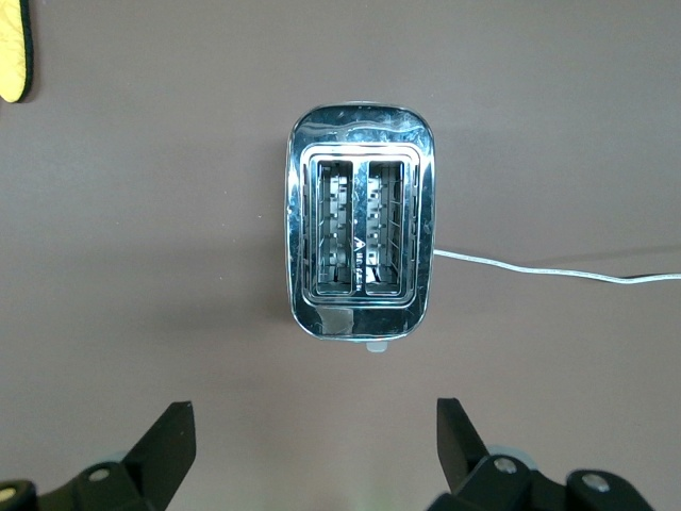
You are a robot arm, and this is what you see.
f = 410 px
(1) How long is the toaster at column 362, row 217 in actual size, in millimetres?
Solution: 249
